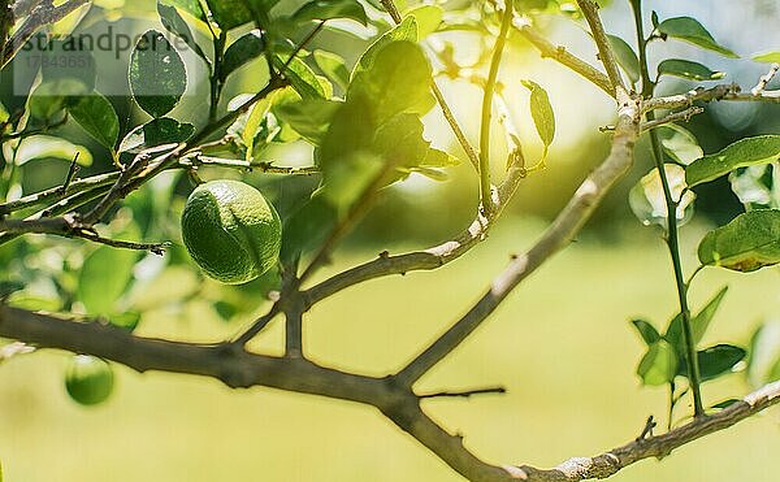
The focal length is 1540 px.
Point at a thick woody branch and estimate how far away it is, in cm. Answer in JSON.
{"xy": [544, 244], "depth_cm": 68.3}
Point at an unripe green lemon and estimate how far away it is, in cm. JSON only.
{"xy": [232, 231], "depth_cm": 75.4}
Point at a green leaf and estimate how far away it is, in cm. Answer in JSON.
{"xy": [156, 74], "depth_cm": 79.8}
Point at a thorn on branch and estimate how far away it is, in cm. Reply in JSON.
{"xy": [464, 394], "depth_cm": 67.2}
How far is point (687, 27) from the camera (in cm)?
100.6
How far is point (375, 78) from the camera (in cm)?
64.5
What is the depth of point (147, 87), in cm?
79.6
